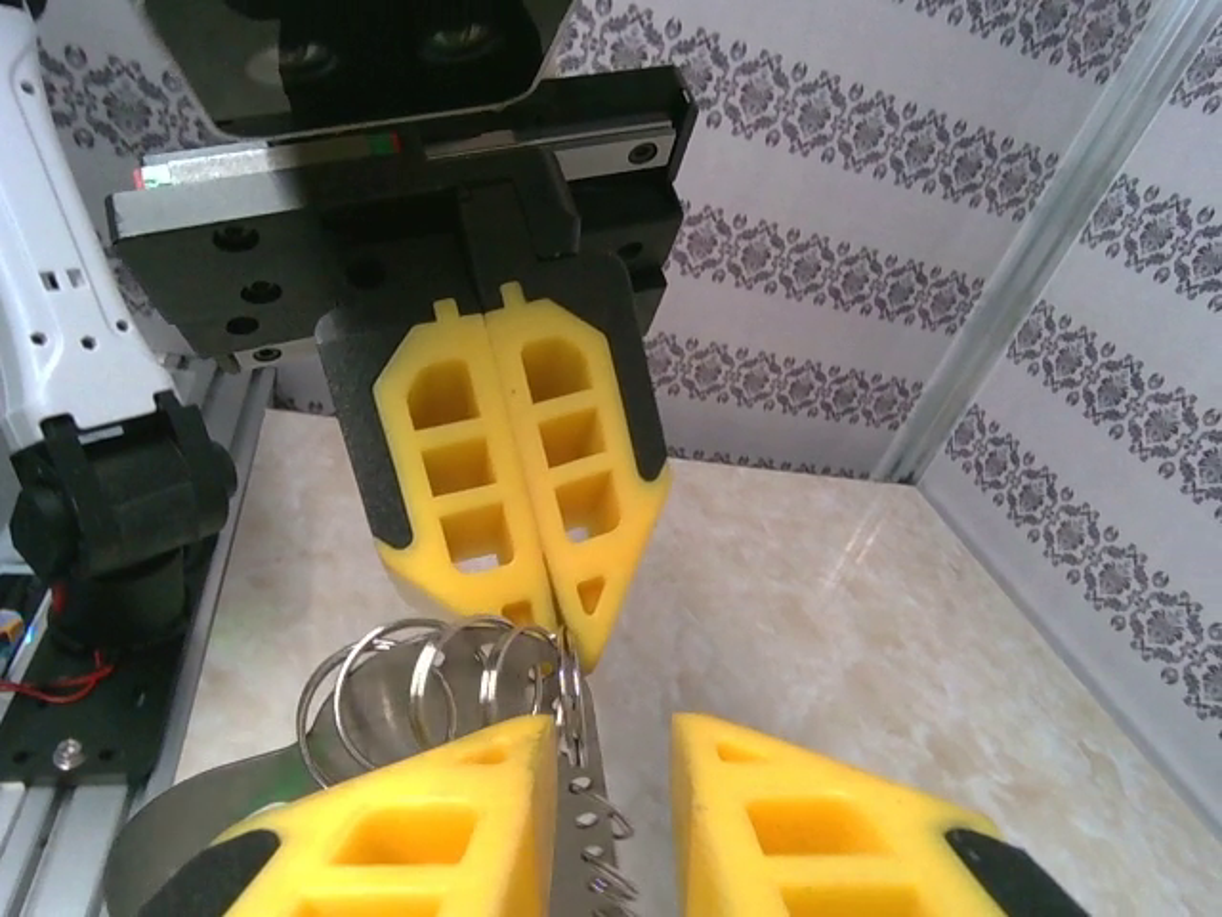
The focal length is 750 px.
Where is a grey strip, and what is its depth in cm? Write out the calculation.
Position in the image: (986, 323)
Endpoints: (1023, 225), (1064, 251)
Apparent size = sqrt((1064 - 1023)^2 + (251 - 225)^2) = 49 px
True size: about 4.9 cm
Depth = focal length * true size / apparent size = 750 * 4.9 / 49 = 75.0 cm
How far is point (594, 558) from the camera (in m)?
0.126
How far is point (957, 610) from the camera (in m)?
0.701
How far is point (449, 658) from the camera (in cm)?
11.8
